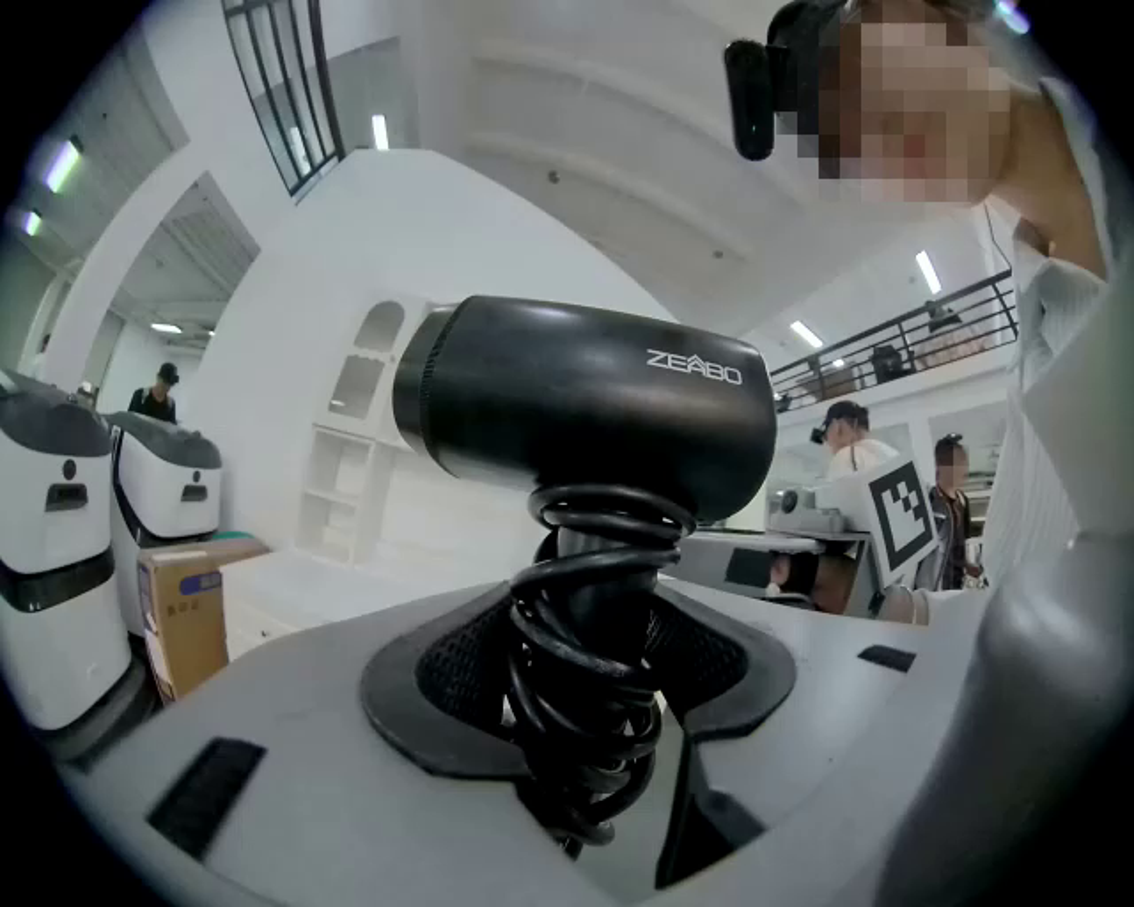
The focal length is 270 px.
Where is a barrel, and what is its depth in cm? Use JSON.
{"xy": [583, 404], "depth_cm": 8.4}
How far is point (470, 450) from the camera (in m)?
0.095
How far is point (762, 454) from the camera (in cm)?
8.2
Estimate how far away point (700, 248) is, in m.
3.686
